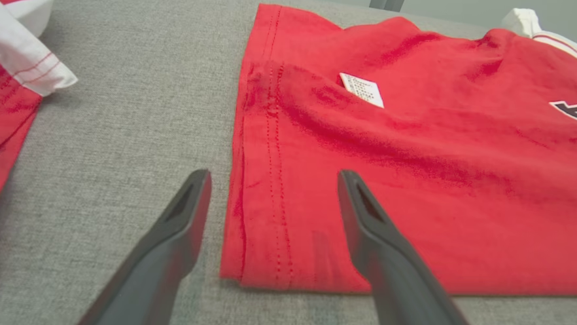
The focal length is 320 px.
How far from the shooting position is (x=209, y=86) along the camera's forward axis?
18.8 cm

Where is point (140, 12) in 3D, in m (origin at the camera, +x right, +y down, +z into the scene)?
(-0.118, -0.120, 0.242)

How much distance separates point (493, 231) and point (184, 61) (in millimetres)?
195

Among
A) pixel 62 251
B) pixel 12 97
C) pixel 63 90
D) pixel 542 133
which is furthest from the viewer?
pixel 542 133

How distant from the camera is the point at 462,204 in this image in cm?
15.4

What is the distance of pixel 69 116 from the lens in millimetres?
155

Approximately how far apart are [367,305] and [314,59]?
14.7 cm

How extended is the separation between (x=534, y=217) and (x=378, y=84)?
4.34 inches

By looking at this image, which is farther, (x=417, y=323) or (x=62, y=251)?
(x=62, y=251)

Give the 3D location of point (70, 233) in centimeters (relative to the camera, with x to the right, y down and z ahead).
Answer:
(-8.6, 2.8, 11.8)

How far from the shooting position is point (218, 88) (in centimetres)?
18.8

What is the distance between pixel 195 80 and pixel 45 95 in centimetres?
8.0

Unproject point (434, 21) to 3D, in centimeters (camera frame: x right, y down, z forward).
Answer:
(15.3, -14.8, 34.3)

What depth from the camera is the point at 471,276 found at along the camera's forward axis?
0.132 metres

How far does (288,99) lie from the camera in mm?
168

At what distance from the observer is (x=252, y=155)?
0.487 ft

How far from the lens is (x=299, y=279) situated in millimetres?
118

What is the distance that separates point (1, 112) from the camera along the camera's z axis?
0.140 meters

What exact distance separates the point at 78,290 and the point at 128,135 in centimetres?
7.5

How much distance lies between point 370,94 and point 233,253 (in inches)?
5.21

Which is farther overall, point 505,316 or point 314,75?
point 314,75

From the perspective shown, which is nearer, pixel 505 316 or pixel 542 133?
pixel 505 316

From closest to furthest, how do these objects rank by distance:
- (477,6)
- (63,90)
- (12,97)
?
(12,97) < (63,90) < (477,6)
